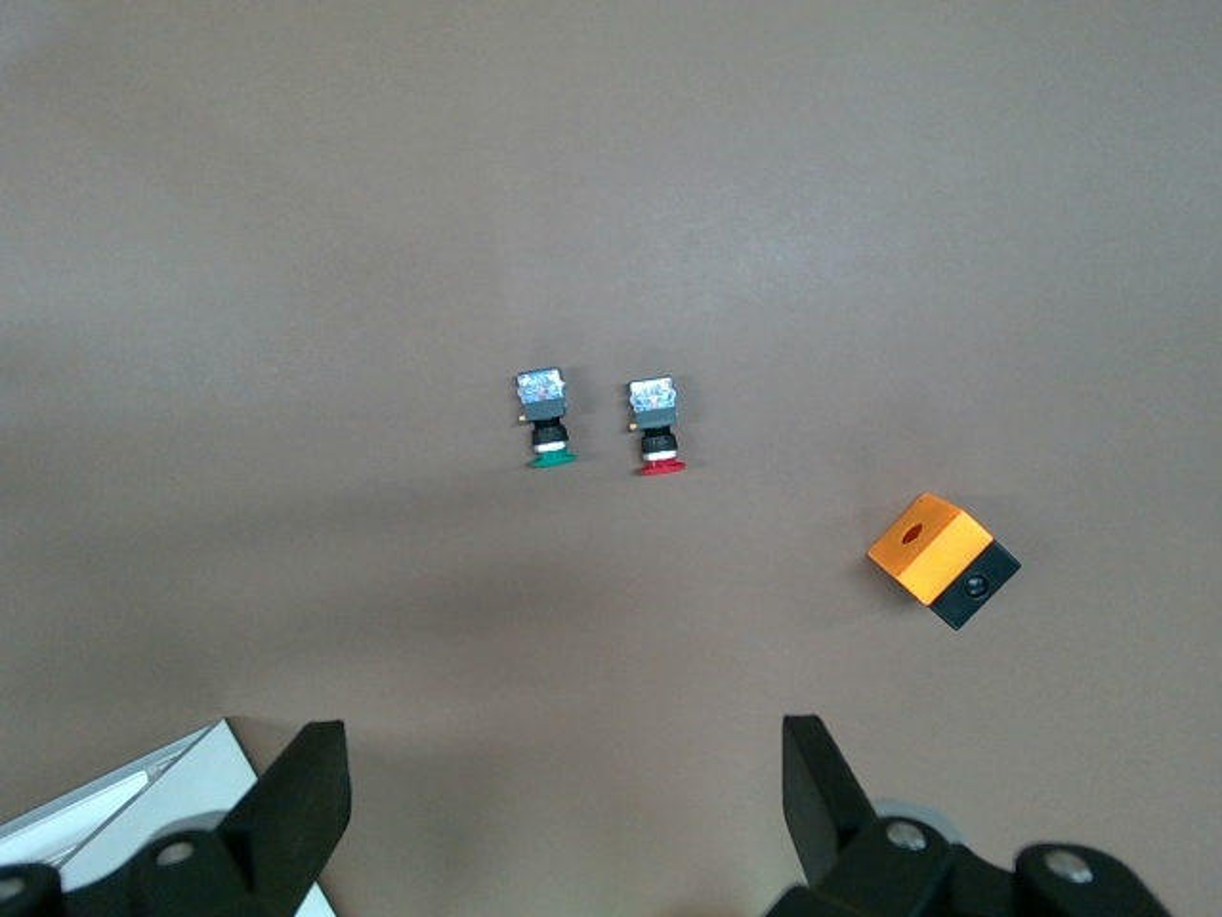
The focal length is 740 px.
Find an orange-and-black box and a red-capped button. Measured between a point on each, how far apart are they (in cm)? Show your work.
Orange-and-black box: at (942, 558), depth ≈ 55.6 cm
Red-capped button: at (659, 423), depth ≈ 59.3 cm
Difference in the image plane ≈ 23.6 cm
Depth difference = 59.3 − 55.6 = 3.7 cm
Distance = √(difference in the image plane² + depth difference²) = √(23.6² + 3.7²) = 23.9 cm
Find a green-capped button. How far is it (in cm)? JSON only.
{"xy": [547, 419], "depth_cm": 60.1}
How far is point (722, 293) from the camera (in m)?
0.603
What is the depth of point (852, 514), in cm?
63.0
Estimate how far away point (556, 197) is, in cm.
59.3
